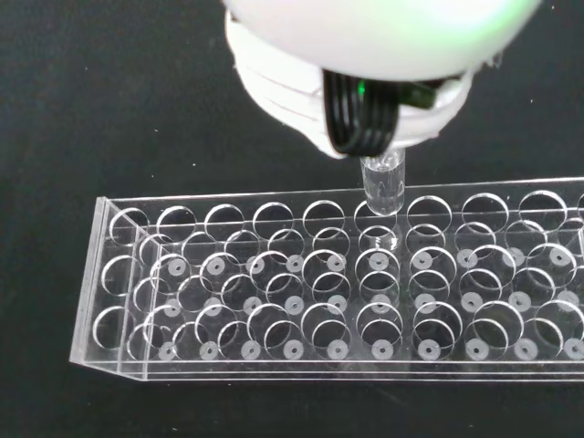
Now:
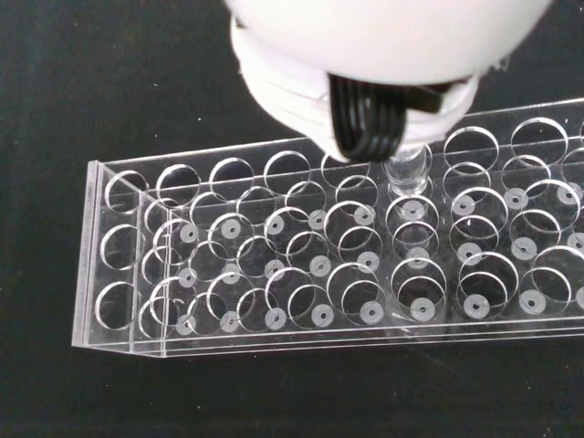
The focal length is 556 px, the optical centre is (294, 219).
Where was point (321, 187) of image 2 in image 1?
[301, 235]
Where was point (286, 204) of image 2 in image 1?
[268, 248]
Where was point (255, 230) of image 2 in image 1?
[242, 268]
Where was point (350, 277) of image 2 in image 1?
[321, 317]
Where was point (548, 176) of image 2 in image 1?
[493, 241]
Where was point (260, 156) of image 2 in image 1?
[251, 204]
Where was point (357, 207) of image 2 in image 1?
[330, 255]
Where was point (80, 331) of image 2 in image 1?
[78, 349]
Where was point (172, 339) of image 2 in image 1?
[156, 362]
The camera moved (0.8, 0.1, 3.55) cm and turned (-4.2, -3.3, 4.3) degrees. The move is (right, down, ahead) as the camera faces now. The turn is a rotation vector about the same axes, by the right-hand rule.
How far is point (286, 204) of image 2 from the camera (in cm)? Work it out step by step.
Same point in image 1: (268, 248)
Lens distortion: small
Without the rotation = (268, 248) rotated by (4.2, 3.3, -4.3) degrees = (301, 208)
Parallax in x = 301 - 286 = 15 px
Pixels from centre = 301 - 294 = 7 px
Depth = (focal length * move right - pixels from centre * move ahead) / parallax = (556 * 0.8 - 7 * 3.55) / 15 = (444.8 - 24.85) / 15 = 419.95 / 15 = 28.0 cm
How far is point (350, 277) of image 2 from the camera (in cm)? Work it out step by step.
Same point in image 1: (321, 317)
Lens distortion: small
Without the rotation = (321, 317) rotated by (4.2, 3.3, -4.3) degrees = (359, 272)
Parallax in x = 359 - 350 = 9 px, too small to triangulate
Estimated depth ≈ 27.3 cm
